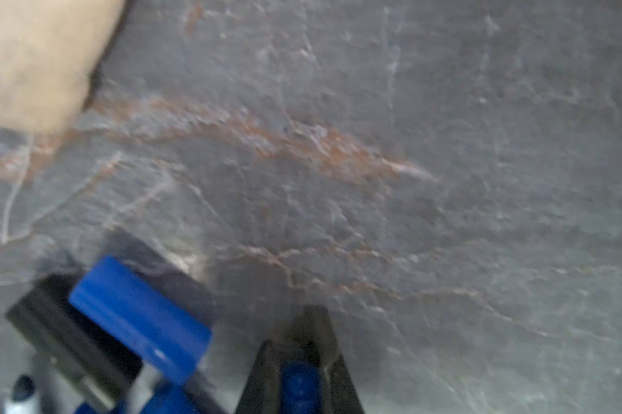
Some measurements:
If the picture were flipped upside down, would the black plastic cap @ [91, 359] be above the blue cap @ [111, 296]?
yes

If this image were split down the middle into two tiles, which tile would hold the black plastic cap @ [91, 359], left or right?
left

